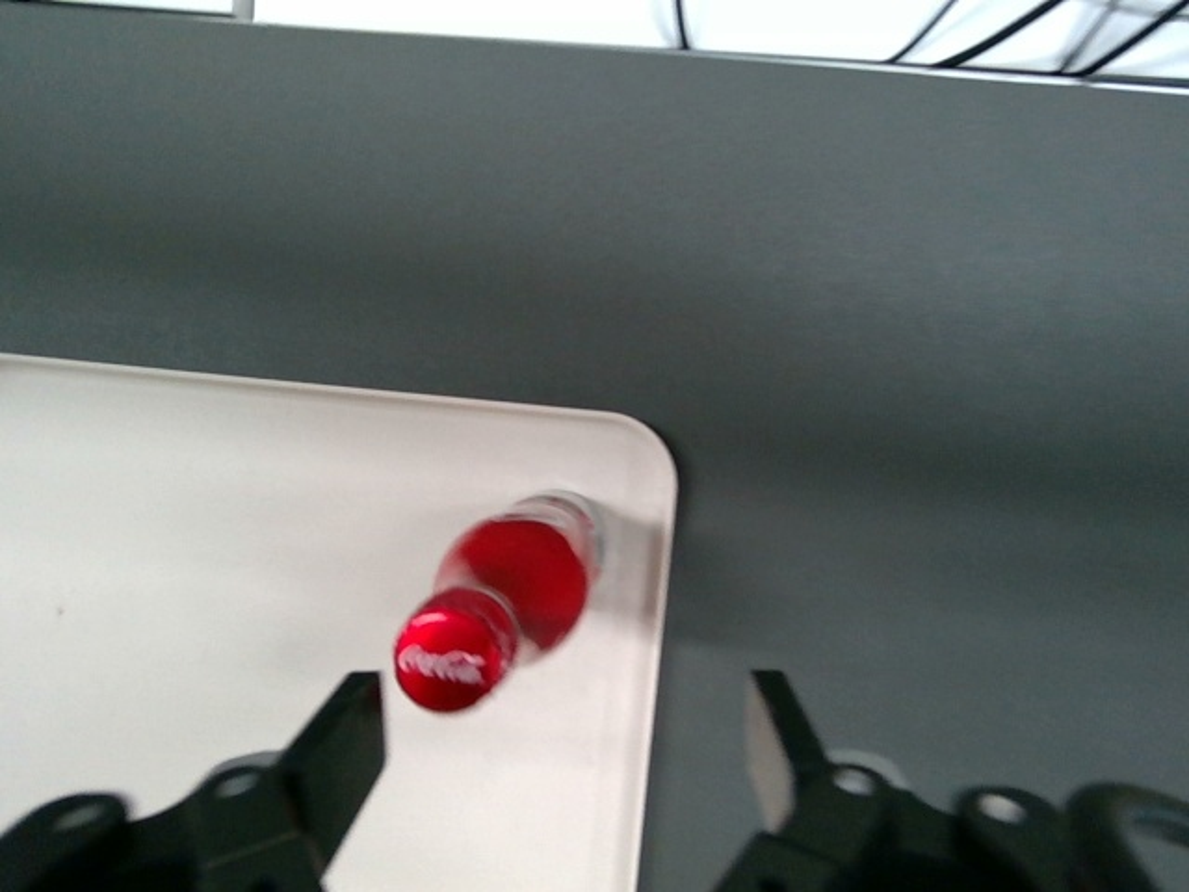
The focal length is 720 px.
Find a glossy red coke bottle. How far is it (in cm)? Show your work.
Location: (517, 575)
Opposite edges: (457, 541), (535, 652)
Apparent size = sqrt((535 - 457)**2 + (652 - 541)**2) = 136 px
Actual size ~ 4.4 cm
Distance from the camera = focal length * actual size / apparent size = 720 * 4.4 / 136 = 23.3 cm
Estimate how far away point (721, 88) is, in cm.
34.8
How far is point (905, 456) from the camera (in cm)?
34.5
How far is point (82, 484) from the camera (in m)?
0.363
